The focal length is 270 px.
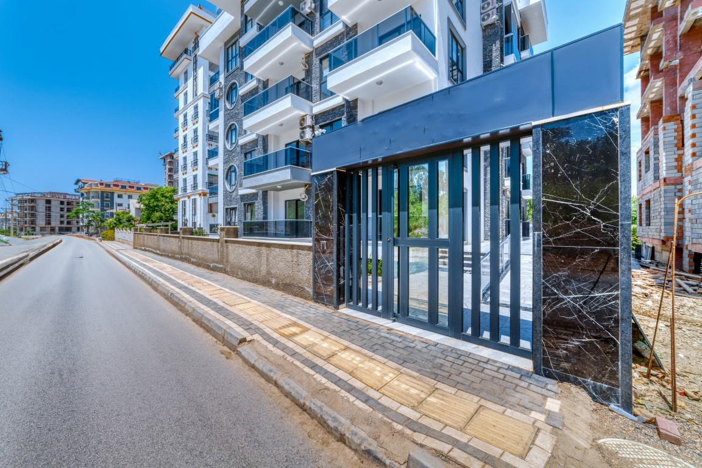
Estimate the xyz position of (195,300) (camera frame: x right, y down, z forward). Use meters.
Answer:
(-3.79, 1.63, 6.68)

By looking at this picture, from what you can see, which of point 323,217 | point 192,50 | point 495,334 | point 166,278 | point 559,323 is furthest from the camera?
point 192,50

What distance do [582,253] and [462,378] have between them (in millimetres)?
1871

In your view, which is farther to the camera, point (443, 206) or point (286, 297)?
point (286, 297)

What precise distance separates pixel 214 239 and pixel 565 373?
11.8 metres

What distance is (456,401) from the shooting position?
2725 millimetres

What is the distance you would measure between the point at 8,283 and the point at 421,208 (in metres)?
15.3

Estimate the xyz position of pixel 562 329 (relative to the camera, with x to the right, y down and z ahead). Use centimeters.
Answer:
(231, 105, 300)

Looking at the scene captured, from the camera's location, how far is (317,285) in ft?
20.4

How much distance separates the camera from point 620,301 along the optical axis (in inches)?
106

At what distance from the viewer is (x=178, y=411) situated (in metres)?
2.82

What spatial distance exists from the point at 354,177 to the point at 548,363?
14.1 ft

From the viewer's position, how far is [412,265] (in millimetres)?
5023

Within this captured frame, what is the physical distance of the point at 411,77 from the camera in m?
10.5

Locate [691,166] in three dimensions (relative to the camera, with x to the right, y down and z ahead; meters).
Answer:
(11.86, -2.34, 9.54)

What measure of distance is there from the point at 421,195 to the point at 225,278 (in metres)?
7.82

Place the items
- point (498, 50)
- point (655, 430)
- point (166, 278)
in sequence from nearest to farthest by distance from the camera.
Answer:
point (655, 430) → point (166, 278) → point (498, 50)

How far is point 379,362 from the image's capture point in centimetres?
355

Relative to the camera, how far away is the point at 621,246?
2688 millimetres

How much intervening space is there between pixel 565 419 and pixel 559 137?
2809 mm

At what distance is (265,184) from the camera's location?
1568 cm

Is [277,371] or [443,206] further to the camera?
[443,206]

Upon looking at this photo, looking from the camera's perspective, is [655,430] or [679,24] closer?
[655,430]
